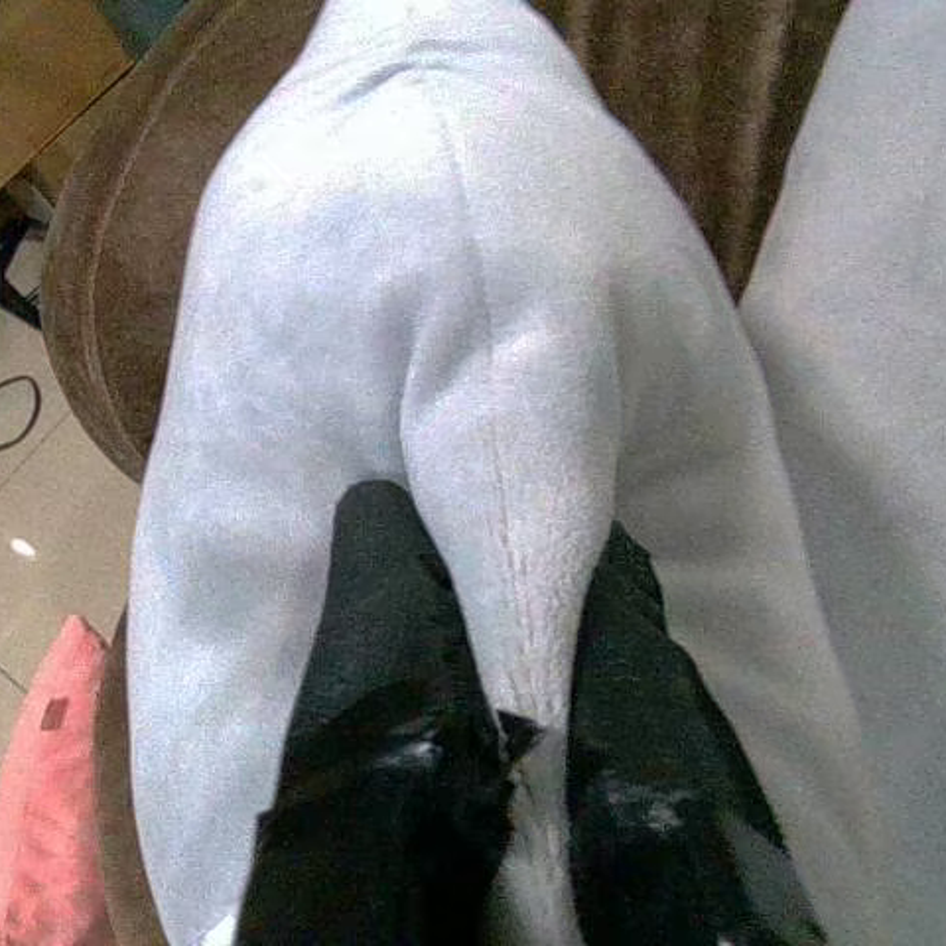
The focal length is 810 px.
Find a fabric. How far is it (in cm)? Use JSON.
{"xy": [456, 296], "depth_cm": 8.0}
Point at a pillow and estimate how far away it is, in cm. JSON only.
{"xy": [40, 872], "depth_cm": 59.6}
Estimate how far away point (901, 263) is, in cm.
25.7
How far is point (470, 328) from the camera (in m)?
0.078
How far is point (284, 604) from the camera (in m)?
0.109
